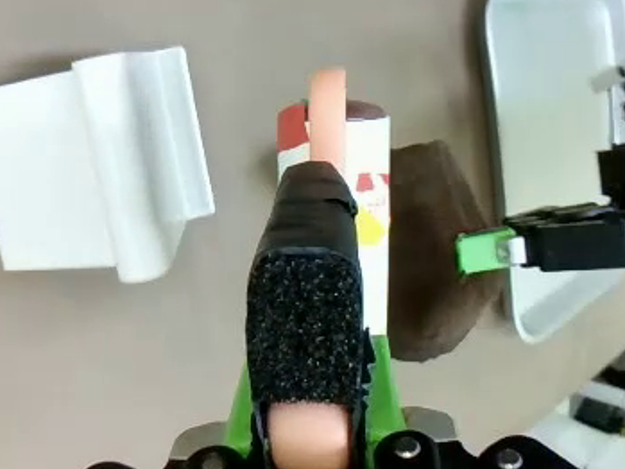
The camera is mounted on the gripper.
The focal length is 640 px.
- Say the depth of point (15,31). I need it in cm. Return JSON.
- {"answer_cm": 32.9}
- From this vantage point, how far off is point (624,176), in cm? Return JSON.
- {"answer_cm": 35.6}
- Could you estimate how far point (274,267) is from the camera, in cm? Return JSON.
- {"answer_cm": 10.6}
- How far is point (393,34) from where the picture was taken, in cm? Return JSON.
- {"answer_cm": 50.8}
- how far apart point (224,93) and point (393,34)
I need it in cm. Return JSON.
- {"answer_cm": 16.7}
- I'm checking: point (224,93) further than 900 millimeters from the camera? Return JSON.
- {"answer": false}
